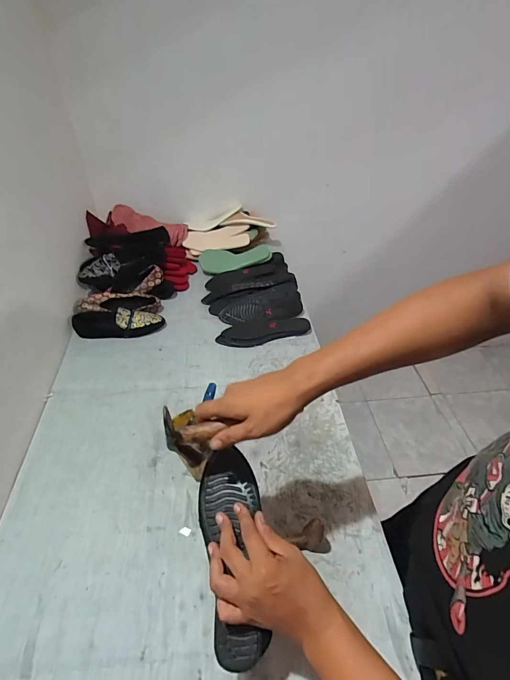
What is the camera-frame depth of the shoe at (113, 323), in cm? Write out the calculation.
Edge pixels: (71, 324), (166, 322)
True size parallel to the image plane ~ 26.5 cm
Size in the image = sqrt((166 - 71)**2 + (324 - 322)**2) = 95 px
Focal length ~ 350 px
Distance from the camera = focal length * true size / size in the image = 350 * 26.5 / 95 = 97.6 cm
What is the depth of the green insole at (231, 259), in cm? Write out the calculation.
Edge pixels: (199, 264), (272, 256)
True size parallel to the image plane ~ 25.6 cm
Size in the image = sqrt((272 - 199)**2 + (264 - 256)**2) = 73 px
Distance from the camera = focal length * true size / size in the image = 350 * 25.6 / 73 = 122.7 cm
